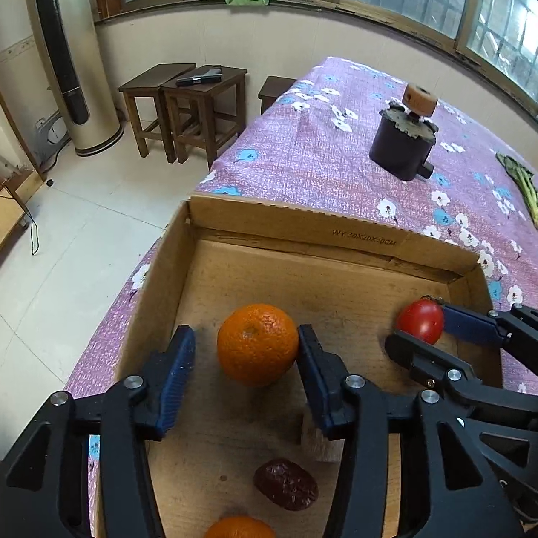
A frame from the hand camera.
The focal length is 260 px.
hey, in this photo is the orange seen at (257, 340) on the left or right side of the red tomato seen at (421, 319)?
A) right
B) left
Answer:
B
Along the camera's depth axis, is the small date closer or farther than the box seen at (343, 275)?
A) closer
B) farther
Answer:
A
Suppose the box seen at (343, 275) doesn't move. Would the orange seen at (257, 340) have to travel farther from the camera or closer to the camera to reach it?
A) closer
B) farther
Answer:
B
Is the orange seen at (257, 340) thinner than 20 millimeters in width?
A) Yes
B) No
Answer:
B
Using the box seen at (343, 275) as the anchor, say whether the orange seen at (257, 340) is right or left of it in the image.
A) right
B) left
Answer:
B
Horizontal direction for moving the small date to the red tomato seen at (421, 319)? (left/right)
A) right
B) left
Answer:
A
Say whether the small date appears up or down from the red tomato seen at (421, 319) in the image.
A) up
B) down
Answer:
B
